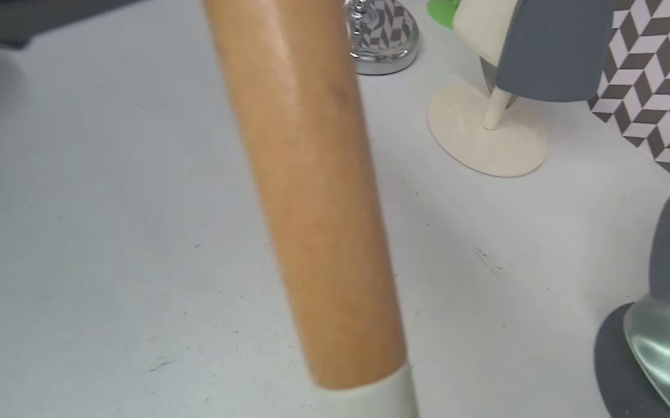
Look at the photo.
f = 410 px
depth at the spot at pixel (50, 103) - 15.2 in.
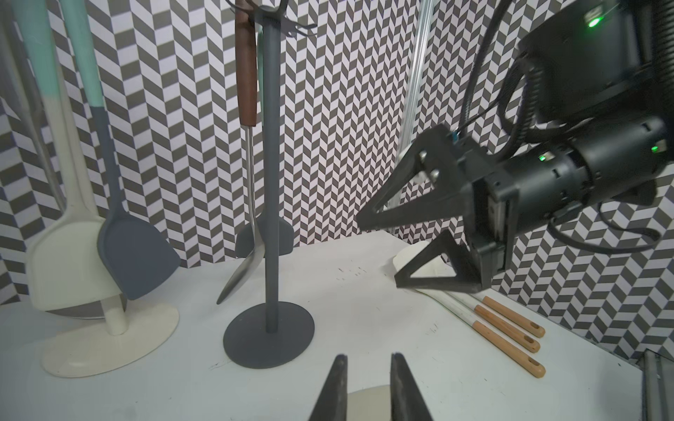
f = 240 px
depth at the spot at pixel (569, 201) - 6.6 in.
